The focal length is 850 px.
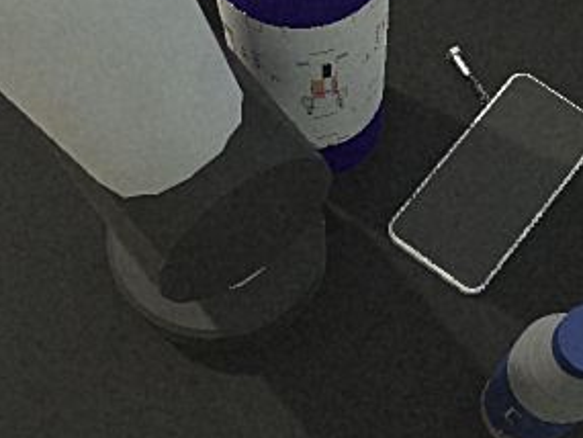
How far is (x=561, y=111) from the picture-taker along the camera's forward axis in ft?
1.797

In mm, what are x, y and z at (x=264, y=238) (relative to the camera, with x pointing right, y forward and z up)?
(-12, 411, -10)

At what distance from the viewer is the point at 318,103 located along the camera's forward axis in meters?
0.467

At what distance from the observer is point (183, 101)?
1.028 feet

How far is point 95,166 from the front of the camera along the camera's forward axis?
1.114 ft

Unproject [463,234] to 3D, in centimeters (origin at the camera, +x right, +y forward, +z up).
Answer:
(10.6, 51.9, -1.0)

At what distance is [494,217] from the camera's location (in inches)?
20.53

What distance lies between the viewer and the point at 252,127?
368 mm

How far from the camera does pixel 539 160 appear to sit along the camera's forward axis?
535 mm

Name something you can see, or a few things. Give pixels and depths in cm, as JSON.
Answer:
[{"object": "phone", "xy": [496, 183], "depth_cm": 53.1}]

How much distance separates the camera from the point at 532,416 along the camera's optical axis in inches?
15.48
